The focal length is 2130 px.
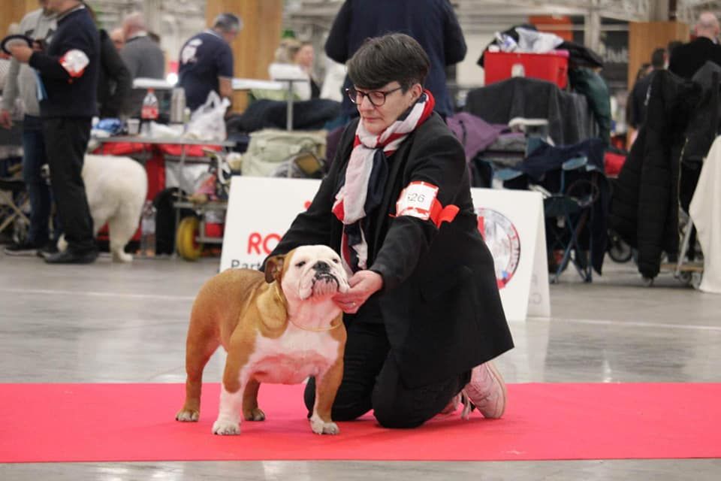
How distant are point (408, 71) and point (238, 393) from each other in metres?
0.88

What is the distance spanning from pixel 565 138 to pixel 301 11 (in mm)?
28244

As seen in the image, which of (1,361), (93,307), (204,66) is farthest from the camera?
(204,66)

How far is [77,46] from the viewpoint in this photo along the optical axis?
40.9 ft

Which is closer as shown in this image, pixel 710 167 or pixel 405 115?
pixel 405 115

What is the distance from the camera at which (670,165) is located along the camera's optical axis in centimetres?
1237

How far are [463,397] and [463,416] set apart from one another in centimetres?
5

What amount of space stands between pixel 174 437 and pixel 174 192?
10.2 meters

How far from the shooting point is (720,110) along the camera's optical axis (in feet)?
40.6

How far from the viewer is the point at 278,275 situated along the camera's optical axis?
4.58 meters

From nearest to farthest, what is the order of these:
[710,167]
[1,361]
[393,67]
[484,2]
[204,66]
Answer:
[393,67], [1,361], [710,167], [204,66], [484,2]

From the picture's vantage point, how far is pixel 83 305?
31.0 feet

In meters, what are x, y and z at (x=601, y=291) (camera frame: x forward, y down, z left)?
(12.25, 0.30, -1.39)

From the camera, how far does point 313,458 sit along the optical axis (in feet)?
14.3

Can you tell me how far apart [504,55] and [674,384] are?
845 centimetres

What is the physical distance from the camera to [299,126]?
15.2 m

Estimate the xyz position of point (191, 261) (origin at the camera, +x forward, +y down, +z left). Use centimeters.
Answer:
(1448, 14, 115)

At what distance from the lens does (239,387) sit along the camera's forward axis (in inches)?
181

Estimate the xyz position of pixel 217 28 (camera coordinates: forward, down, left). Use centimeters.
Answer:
(1606, -160, 108)

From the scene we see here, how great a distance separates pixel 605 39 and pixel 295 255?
1637 inches

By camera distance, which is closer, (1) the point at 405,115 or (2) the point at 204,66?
(1) the point at 405,115

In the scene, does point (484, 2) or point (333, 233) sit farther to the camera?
point (484, 2)

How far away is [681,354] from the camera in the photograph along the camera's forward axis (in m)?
7.80
